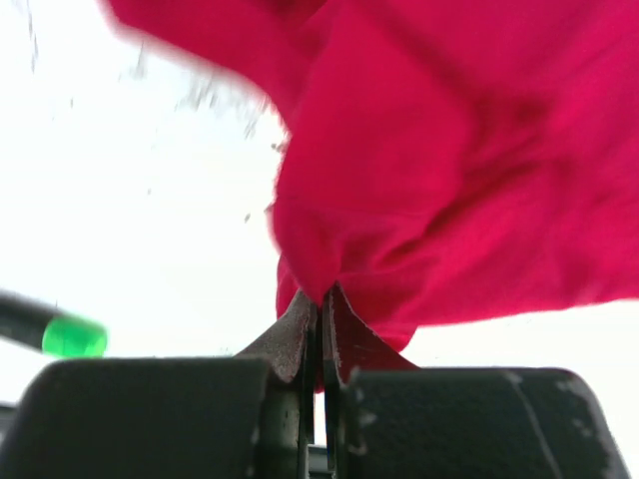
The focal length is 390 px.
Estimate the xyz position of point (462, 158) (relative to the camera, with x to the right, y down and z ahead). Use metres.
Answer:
(0.063, -0.038, 0.178)

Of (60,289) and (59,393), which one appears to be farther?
(60,289)

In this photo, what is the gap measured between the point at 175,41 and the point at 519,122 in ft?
0.52

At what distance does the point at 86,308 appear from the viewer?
24.7cm

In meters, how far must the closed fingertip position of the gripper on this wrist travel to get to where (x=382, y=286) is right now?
0.05

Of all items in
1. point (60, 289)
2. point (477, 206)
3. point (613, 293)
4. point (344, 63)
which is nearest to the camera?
point (344, 63)

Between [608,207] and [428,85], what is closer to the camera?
[428,85]

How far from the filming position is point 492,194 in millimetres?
183

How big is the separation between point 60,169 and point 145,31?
8.8cm

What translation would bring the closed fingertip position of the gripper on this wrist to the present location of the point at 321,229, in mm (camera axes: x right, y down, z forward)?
(0, -24, 22)

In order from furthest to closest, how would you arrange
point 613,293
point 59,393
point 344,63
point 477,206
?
point 613,293
point 477,206
point 344,63
point 59,393

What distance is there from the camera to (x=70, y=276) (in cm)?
23.6

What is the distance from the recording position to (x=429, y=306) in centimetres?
20.0

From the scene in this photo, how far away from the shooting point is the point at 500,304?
205mm

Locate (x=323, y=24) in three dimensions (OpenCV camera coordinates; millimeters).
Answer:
(0, -89, 160)

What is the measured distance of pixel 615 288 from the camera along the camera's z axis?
0.20m

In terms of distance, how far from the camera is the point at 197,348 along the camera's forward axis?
0.26m

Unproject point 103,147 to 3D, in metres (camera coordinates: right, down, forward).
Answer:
(-0.113, -0.048, 0.198)

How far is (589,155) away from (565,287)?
0.07 m

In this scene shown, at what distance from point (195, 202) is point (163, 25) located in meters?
0.08

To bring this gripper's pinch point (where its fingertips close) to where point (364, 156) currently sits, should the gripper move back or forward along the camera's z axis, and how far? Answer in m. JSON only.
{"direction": "forward", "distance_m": 0.023}

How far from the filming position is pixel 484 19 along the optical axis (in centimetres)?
15.3

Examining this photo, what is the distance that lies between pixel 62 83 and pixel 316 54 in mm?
124

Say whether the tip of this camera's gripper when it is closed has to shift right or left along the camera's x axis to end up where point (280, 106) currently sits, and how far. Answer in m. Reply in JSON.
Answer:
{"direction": "left", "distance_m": 0.019}

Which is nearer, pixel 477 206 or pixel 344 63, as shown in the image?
pixel 344 63

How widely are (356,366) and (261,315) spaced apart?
0.571ft

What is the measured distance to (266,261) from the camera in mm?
221
